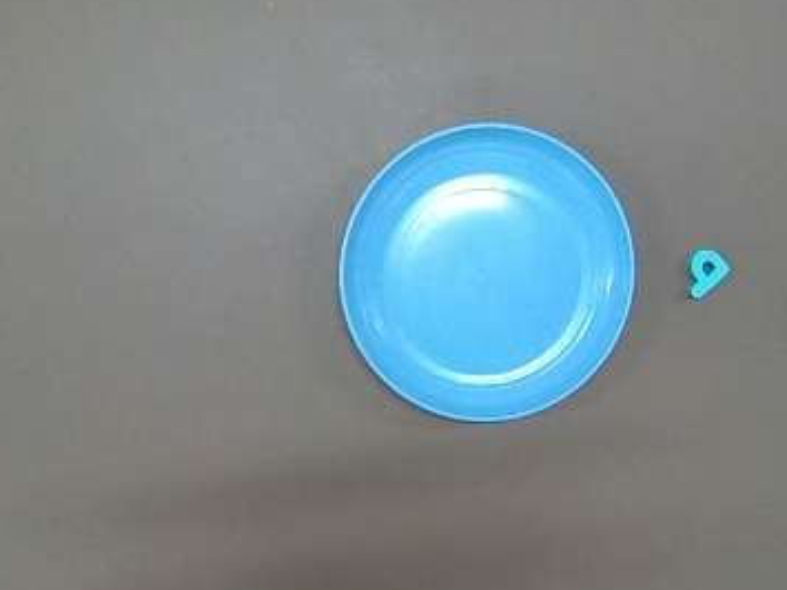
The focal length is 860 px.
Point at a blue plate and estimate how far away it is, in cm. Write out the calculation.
Pixel: (486, 251)
Edges: (486, 125), (486, 420)
Size in the image = 420 - 125 = 295 px
Physical size ≈ 19.6 cm
Distance = focal length * physical size / size in the image = 860 * 19.6 / 295 = 57.1 cm
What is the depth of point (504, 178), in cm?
57.6
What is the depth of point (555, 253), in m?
0.58
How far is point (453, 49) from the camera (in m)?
0.57
